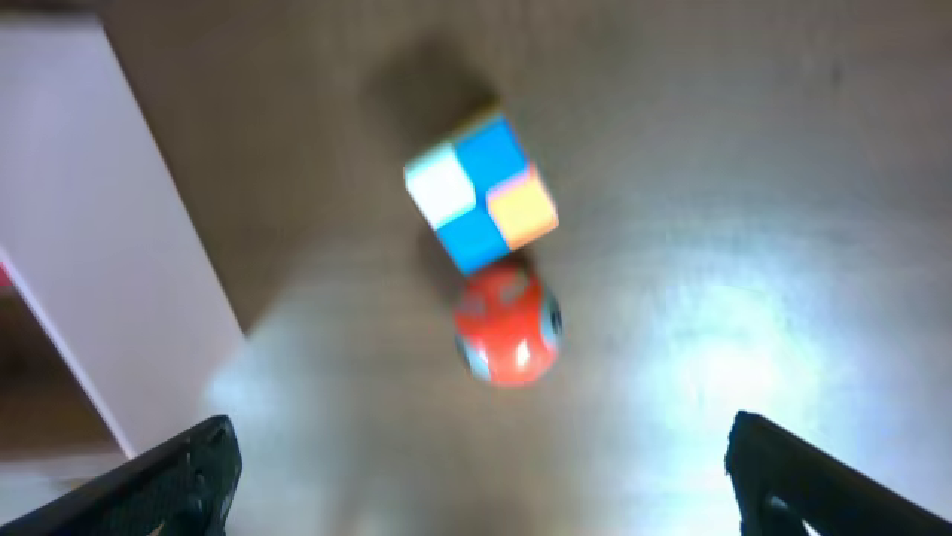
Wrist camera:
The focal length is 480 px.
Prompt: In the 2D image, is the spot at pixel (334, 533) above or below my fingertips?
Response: In the 2D image, the spot at pixel (334, 533) is below the fingertips.

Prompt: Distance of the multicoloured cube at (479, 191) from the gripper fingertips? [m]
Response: My estimate: 0.128m.

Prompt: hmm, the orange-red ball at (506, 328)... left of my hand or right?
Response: Right, judging by the image.

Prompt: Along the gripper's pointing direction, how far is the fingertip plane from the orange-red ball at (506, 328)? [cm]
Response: About 12.6cm, forward only.

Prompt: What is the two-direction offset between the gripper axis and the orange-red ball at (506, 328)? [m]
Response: It's 0.016m to the right and 0.052m down.

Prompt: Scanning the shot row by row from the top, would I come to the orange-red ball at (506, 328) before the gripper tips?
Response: Yes.

